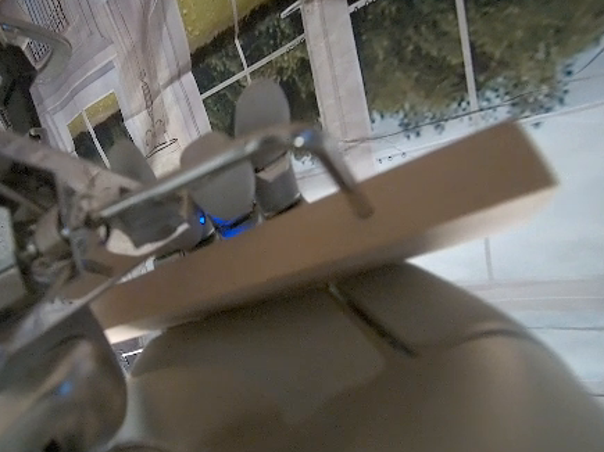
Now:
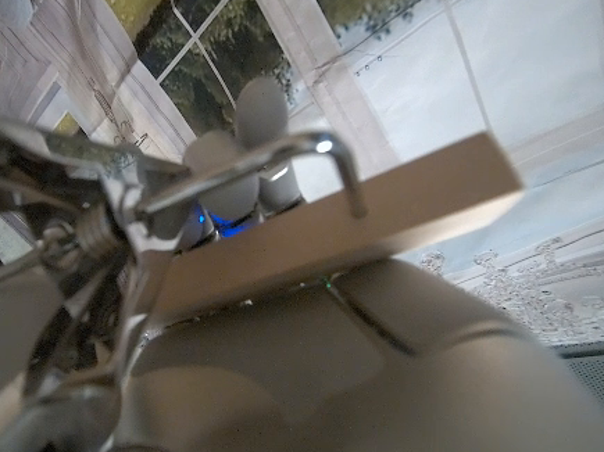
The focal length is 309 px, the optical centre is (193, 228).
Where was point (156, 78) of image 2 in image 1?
[200, 93]
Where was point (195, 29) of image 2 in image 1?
[248, 64]
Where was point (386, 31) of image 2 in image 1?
[416, 133]
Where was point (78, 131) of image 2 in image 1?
[114, 112]
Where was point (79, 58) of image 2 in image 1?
[139, 49]
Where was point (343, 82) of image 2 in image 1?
[364, 163]
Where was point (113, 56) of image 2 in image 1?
[169, 58]
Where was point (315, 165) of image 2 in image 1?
hidden
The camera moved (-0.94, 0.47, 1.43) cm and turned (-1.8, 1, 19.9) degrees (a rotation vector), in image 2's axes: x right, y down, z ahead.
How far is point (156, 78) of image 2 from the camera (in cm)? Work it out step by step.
In image 1: (200, 93)
Lens distortion: small, but non-square pixels can throw off triangulation
Estimated depth ≈ 40.4 cm
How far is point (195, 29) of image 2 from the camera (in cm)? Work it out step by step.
In image 1: (248, 64)
Lens distortion: small, but non-square pixels can throw off triangulation
Estimated depth ≈ 34.9 cm
